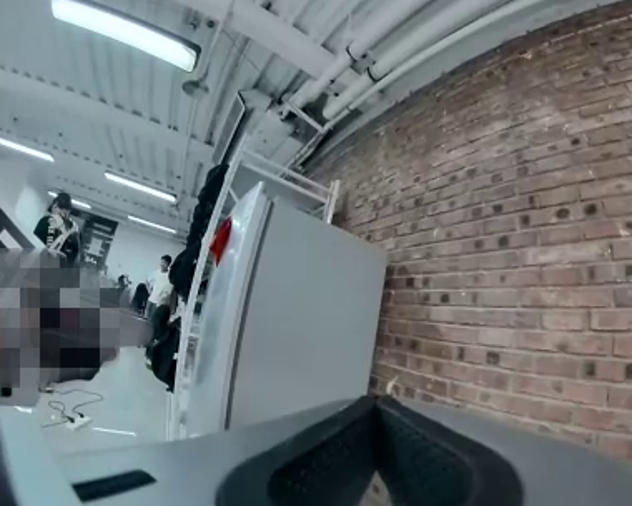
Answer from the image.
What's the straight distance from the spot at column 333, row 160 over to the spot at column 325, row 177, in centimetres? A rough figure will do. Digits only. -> 15
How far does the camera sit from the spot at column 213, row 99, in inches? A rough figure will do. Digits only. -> 91
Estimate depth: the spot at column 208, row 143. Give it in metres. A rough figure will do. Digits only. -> 3.11
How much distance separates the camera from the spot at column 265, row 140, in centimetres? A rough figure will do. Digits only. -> 221
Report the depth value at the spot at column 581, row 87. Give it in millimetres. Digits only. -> 467
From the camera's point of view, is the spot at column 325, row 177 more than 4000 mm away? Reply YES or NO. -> NO
